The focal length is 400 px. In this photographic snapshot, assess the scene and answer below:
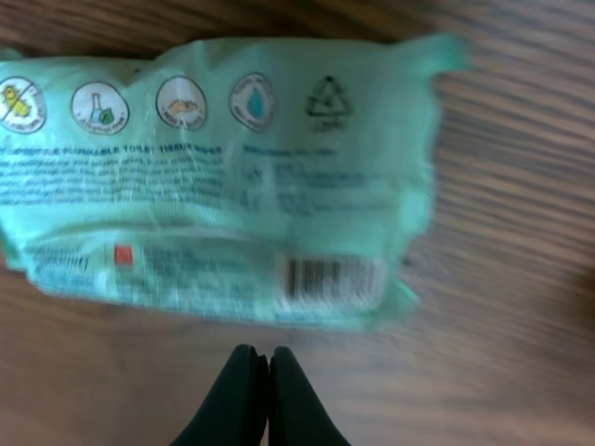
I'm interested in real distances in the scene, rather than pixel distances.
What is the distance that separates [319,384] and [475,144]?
0.109 meters

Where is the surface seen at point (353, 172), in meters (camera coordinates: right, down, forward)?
(0.013, -0.012, 0.097)

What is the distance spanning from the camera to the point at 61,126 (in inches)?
3.74

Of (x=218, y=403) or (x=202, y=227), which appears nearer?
(x=218, y=403)

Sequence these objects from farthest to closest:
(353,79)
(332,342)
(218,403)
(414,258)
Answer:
(332,342) > (414,258) > (353,79) > (218,403)

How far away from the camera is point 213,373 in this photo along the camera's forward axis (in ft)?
0.558

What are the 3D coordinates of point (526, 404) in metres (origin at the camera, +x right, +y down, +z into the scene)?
(0.083, 0.066, 0.152)

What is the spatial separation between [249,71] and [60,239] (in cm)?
7.1

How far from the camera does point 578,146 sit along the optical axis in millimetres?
107

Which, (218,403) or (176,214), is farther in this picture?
(176,214)

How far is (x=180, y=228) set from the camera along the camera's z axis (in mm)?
106

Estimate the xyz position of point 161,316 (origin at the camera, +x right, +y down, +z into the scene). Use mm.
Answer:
(-55, 38, 158)

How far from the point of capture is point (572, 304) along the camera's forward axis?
5.10 inches

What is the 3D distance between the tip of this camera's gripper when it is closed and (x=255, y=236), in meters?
0.032

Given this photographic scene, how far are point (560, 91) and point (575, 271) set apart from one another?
0.055 m

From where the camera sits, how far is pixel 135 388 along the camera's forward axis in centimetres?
18.4

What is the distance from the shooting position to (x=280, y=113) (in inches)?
3.61

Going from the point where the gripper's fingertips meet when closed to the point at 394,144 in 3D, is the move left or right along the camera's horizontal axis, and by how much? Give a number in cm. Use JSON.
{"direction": "right", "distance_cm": 3.2}

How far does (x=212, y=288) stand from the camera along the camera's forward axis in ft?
0.353

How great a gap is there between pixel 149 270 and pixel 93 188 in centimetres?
2.6

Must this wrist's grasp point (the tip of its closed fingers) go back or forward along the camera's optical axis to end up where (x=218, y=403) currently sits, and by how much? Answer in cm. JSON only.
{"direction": "back", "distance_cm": 3.0}

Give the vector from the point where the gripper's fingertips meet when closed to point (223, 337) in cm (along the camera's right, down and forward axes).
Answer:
(-2.1, 1.2, 6.4)

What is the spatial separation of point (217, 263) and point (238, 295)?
10mm

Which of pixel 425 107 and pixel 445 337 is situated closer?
pixel 425 107

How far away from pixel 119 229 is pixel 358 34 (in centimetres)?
8.0

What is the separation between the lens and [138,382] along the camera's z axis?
0.181m

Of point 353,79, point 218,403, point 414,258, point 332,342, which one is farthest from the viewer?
point 332,342
